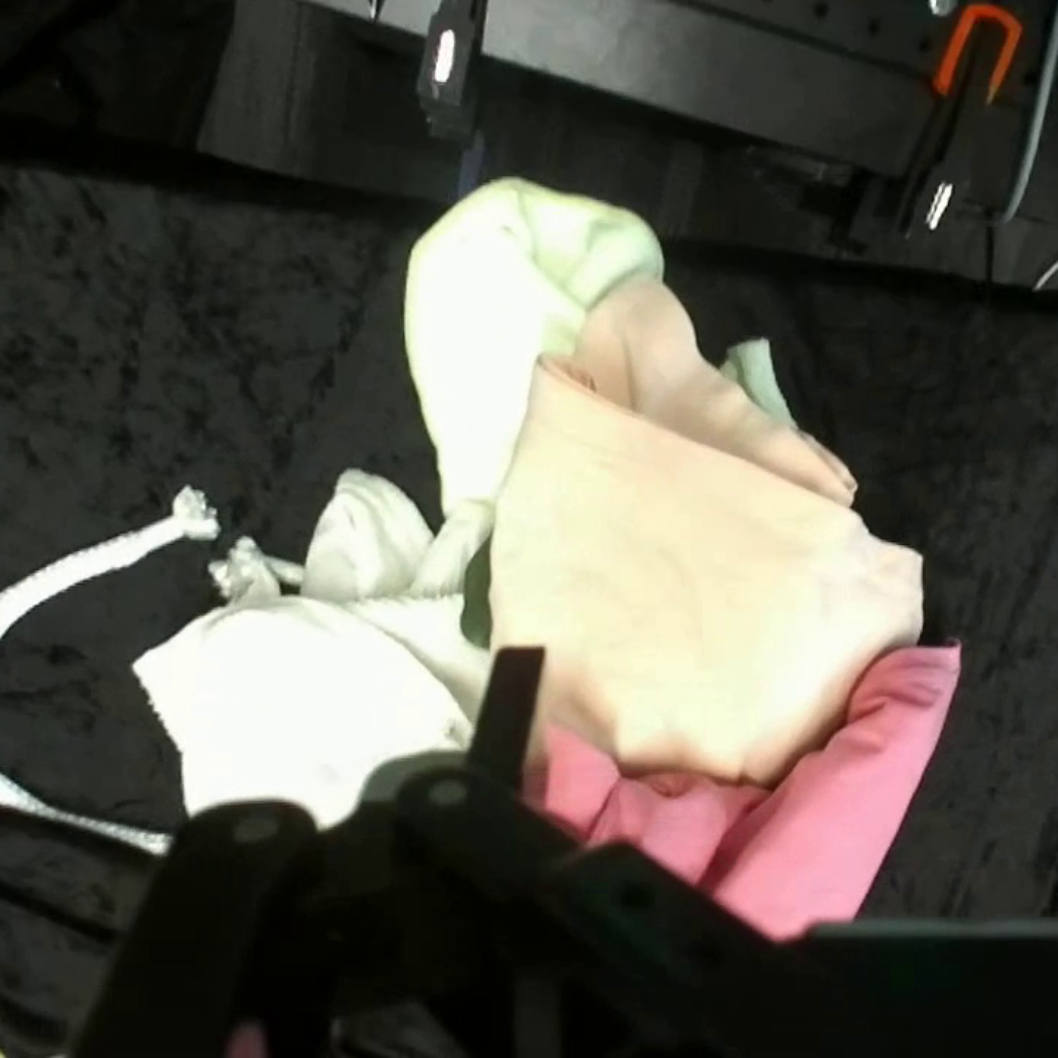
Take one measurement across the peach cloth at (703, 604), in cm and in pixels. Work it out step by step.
True span ≈ 18.9 cm
Endpoints: (523, 422), (830, 732)
Apparent span = √((830 - 523)² + (732 - 422)²) = 436 px
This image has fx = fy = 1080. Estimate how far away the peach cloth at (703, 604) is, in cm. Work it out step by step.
Distance from the camera = focal length · true span / apparent span = 1080 · 18.9 / 436 = 46.8 cm
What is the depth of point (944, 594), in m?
0.577
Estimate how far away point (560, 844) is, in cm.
10.3
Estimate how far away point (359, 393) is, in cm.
52.3
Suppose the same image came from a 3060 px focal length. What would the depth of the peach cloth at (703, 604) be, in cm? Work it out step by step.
Distance from the camera = focal length · true span / apparent span = 3060 · 18.9 / 436 = 132.6 cm
